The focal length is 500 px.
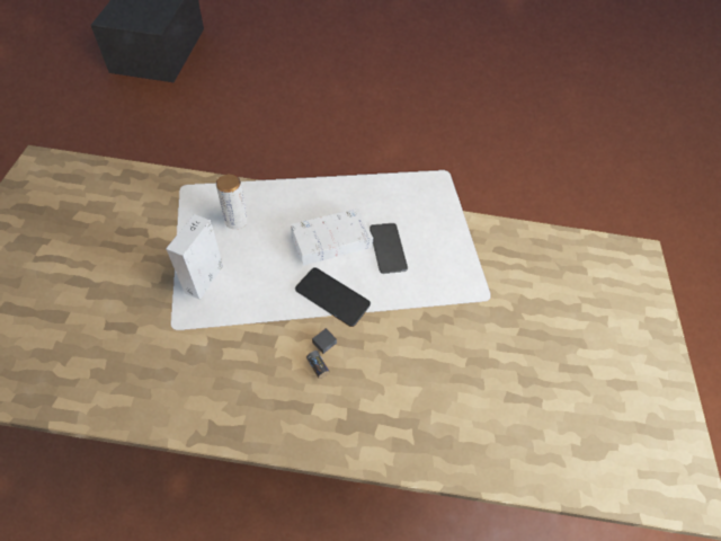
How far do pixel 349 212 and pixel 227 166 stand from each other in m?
1.31

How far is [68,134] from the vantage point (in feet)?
7.67

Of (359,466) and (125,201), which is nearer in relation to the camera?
(359,466)

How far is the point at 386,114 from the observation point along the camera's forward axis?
8.486 feet

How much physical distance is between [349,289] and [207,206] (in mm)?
409

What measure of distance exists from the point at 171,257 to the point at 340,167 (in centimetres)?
149.4

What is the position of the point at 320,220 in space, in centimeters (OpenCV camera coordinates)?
(-9.2, -11.6, 115.6)

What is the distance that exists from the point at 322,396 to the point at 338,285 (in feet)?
0.81

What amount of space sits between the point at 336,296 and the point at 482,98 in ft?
6.70

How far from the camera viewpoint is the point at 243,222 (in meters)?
1.16

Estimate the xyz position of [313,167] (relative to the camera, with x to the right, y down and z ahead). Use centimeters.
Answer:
(-21.8, -48.1, 233.8)

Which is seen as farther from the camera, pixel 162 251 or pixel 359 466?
pixel 162 251

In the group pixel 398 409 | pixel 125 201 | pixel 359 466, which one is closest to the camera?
pixel 359 466

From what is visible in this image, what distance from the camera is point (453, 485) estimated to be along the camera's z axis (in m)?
0.89

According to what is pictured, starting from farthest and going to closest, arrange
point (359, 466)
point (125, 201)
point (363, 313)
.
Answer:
point (125, 201), point (363, 313), point (359, 466)

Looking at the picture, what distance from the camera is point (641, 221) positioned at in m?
2.30

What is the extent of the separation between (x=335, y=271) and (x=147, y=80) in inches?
80.85

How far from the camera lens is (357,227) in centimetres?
115.3

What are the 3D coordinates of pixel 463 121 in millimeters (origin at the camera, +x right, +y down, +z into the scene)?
(535, -775, 2602)

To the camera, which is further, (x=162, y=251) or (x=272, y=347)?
(x=162, y=251)

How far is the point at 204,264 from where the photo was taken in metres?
1.02

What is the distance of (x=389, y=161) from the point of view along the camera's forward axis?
2.40 m

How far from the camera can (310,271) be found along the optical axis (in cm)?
111.4
